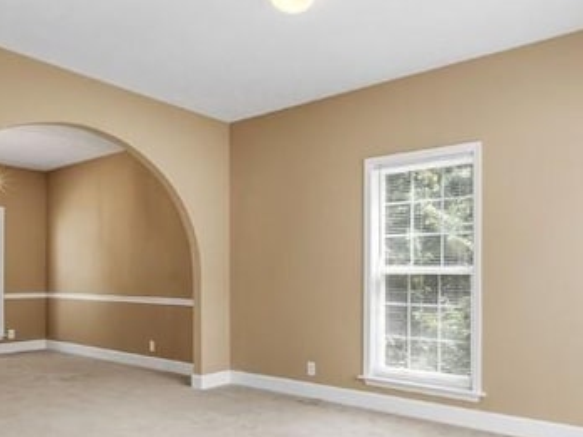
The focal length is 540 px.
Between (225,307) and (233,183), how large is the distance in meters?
1.27

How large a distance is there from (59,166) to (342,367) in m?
5.47

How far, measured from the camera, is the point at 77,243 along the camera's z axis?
7.76 m

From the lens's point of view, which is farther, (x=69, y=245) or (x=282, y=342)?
(x=69, y=245)

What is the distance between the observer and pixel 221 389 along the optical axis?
5138mm

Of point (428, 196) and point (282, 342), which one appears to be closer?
point (428, 196)

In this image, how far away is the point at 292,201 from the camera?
201 inches

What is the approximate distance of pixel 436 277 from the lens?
419cm

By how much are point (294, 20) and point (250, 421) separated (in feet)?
9.38

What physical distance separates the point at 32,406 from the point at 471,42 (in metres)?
4.49

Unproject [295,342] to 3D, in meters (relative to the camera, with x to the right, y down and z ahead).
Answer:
(0.04, 1.16, 4.97)

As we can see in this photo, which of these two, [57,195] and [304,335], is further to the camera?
[57,195]

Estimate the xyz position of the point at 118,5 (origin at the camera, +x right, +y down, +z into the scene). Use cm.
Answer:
(-103, -126, 342)

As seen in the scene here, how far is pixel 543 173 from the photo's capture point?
12.0 ft

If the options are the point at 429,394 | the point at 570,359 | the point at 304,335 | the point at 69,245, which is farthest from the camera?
the point at 69,245

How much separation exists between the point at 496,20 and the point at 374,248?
1911 mm

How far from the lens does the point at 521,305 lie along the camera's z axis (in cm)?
366

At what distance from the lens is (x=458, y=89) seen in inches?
163

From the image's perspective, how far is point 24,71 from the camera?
4.12 m

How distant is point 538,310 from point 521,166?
1003 mm

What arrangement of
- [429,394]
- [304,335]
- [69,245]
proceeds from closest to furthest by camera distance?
1. [429,394]
2. [304,335]
3. [69,245]

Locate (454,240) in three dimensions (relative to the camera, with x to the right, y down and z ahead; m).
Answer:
(1.25, 0.17, 4.10)

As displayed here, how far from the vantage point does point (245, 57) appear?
4.14 metres
